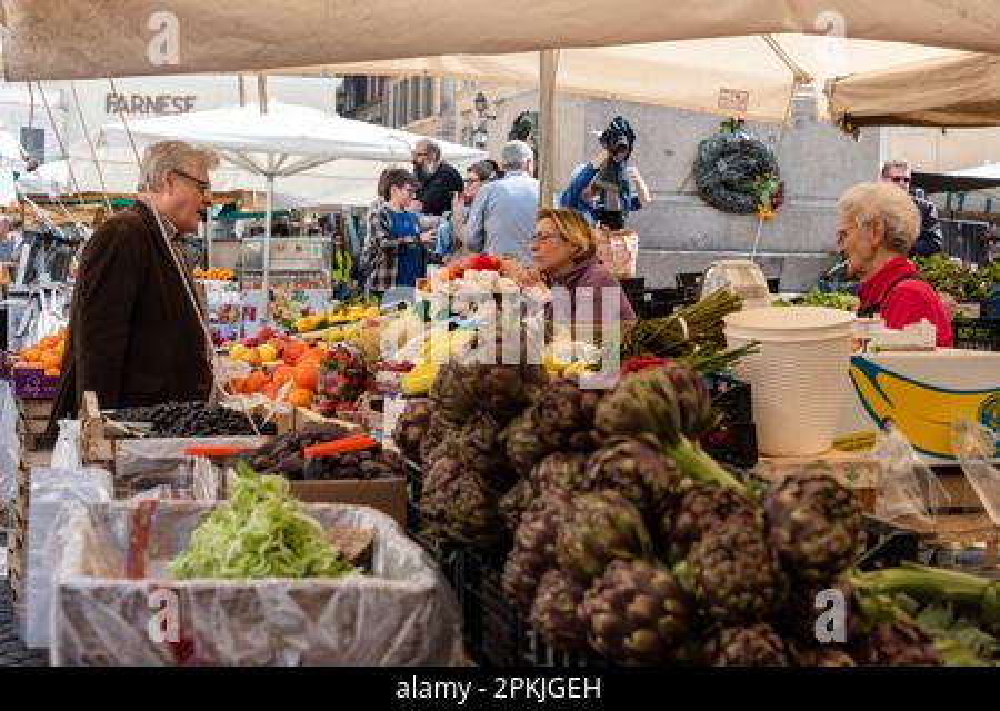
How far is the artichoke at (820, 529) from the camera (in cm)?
208.2
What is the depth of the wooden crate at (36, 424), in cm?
719.5
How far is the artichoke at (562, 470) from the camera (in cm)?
238.1
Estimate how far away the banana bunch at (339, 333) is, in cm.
789.3
